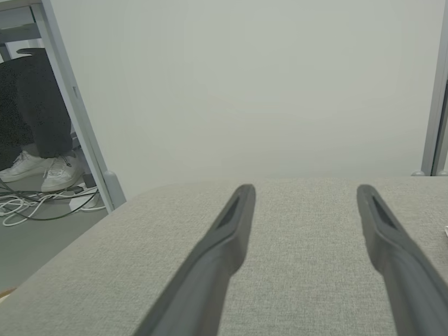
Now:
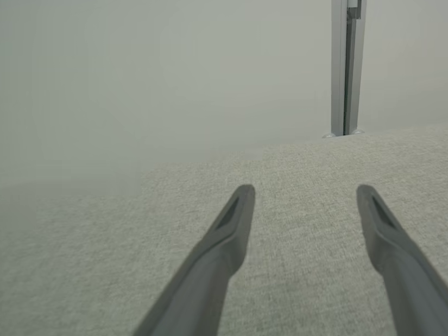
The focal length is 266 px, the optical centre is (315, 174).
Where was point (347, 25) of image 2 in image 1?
[445, 92]
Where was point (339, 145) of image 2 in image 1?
[433, 182]
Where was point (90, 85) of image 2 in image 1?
[264, 121]
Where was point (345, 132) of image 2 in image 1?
[432, 172]
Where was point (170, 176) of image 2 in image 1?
[332, 186]
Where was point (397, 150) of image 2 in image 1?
out of view
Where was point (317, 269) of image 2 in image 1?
[422, 237]
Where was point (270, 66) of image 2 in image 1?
[381, 118]
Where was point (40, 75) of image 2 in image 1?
[237, 112]
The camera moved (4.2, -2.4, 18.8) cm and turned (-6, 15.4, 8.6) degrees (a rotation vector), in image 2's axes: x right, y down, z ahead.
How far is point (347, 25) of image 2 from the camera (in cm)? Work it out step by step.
Same point in image 1: (445, 92)
Lens distortion: small
With the camera's turn undone = (445, 92) rotated by (6, -15.4, -8.6) degrees = (354, 56)
Parallax in y = 56 - 25 = 31 px
Pixels from centre = 56 - 174 = -118 px
Depth = (focal length * move down - pixels from centre * move ahead) / parallax = (266 * (-2.4) - (-118) * 18.8) / 31 = (-638.4 - (-2218.4)) / 31 = 1580 / 31 = 51.0 cm
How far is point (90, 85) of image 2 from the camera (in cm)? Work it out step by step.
Same point in image 1: (264, 121)
Lens distortion: too large to triangulate
Depth: about 43.8 cm
